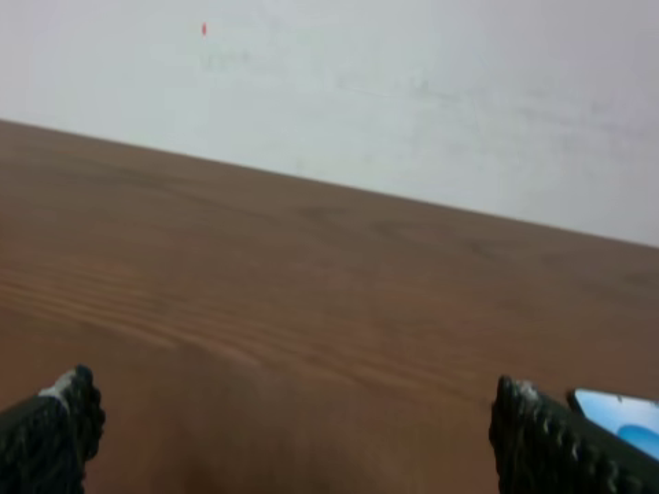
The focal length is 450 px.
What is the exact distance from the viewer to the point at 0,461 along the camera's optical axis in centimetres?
6.6

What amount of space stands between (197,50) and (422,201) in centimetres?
35.3

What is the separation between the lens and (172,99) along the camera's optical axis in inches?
22.52

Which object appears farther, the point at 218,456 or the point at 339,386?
the point at 339,386

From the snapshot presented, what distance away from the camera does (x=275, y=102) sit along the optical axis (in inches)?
22.33

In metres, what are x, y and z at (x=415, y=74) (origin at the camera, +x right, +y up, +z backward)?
(0.102, 0.207, -0.543)

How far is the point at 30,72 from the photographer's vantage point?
22.19 inches

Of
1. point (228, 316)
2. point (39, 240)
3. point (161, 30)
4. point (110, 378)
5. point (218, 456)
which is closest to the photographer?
point (218, 456)

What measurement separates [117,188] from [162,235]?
116mm

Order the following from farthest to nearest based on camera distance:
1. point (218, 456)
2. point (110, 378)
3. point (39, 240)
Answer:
point (39, 240) → point (110, 378) → point (218, 456)

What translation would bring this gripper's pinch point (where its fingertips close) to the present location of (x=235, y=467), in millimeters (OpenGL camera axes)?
(-46, -92, -155)

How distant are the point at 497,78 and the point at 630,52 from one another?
0.143m

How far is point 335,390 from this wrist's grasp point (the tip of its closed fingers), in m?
0.228

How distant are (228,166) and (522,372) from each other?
433 mm

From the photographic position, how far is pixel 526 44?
52.2 centimetres

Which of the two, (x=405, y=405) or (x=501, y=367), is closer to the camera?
(x=405, y=405)

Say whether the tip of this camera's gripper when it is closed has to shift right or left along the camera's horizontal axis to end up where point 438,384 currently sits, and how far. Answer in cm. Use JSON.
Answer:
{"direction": "right", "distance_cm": 8.8}

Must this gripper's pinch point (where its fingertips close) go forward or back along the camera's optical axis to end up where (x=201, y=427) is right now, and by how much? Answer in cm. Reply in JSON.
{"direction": "forward", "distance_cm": 17.1}

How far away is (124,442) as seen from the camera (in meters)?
0.247

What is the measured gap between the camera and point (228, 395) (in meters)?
0.290

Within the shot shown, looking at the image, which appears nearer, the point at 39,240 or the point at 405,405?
the point at 405,405

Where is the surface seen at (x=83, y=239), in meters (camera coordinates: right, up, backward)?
(-0.232, 0.007, -0.404)

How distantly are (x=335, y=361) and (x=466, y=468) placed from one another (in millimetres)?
110

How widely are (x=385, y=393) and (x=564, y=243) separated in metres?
0.396

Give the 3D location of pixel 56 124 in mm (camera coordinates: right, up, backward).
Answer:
(-382, 172, -597)

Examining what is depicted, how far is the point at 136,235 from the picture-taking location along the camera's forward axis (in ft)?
1.394

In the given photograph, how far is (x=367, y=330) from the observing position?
0.374 meters
